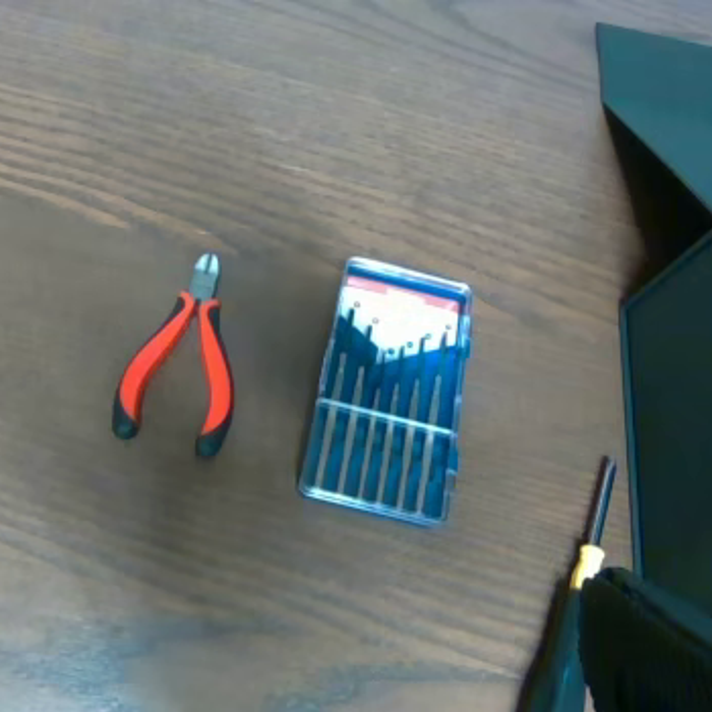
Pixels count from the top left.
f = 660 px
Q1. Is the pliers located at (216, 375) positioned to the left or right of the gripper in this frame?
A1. I'm going with left.

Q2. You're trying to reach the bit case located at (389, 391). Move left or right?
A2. That's right.

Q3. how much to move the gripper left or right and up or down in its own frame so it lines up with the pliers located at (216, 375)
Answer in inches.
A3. Move 0.8 inches left and 3.0 inches down.

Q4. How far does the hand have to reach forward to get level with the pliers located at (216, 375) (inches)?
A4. Approximately 8.7 inches.

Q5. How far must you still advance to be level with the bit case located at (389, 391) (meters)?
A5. Roughly 0.222 meters ahead of the tips.

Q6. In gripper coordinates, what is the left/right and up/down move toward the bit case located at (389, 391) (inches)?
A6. You'd move 2.6 inches right and 3.3 inches down.

